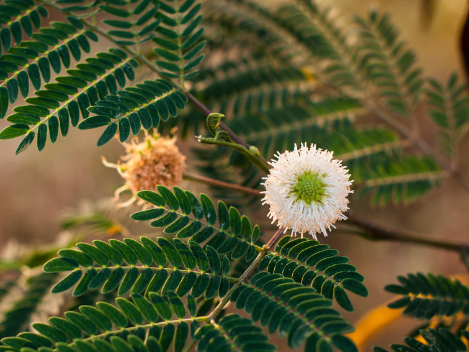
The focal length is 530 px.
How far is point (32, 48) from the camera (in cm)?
12.9
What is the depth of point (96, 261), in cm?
11.9
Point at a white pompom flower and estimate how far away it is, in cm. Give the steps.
Pixel: (306, 190)
Edges: (302, 143), (314, 238)
Span in pixels = √((314 - 302)² + (238 - 143)²) = 96 px
Actual span ≈ 2.2 cm
Distance from the camera = focal length · actual span / span in pixels = 530 · 2.2 / 96 = 12.1 cm
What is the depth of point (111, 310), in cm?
11.4
